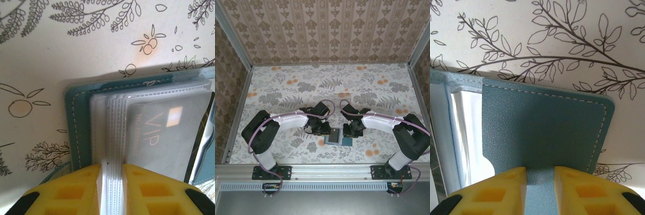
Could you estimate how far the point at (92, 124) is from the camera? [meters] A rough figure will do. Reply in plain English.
The scene depth at the point at (92, 124) is 0.08 m.
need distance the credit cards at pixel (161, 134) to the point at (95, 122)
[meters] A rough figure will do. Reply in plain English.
The credit cards at pixel (161, 134) and the point at (95, 122) sit about 0.04 m from each other.
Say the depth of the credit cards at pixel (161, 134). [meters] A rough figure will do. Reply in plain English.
Looking through the camera, the credit cards at pixel (161, 134) are about 0.10 m away.
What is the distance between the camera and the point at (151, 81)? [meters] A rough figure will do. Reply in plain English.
The estimated depth of the point at (151, 81) from the camera is 0.09 m.
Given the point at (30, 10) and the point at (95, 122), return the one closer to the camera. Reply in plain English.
For the point at (30, 10) versus the point at (95, 122), closer to the camera is the point at (30, 10).
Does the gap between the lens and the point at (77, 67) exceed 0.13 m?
No.
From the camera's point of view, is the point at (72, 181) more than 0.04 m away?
Yes.
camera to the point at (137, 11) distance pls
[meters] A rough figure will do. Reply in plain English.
The point at (137, 11) appears at a camera distance of 0.08 m.
